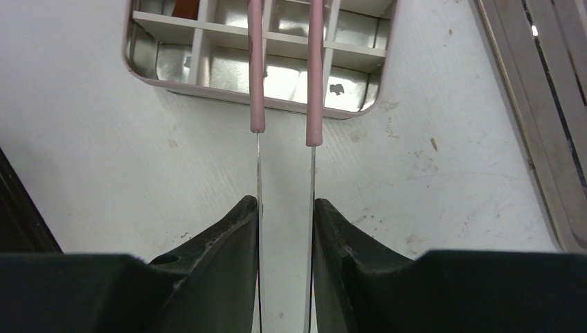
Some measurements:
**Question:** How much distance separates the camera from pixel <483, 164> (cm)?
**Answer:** 26.9

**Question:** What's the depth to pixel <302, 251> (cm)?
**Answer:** 27.5

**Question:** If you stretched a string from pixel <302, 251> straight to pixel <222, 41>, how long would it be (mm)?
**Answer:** 189

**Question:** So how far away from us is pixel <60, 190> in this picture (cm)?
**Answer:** 26.7

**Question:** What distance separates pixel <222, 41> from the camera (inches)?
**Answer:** 9.0

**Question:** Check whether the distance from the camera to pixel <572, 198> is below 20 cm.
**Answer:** Nope

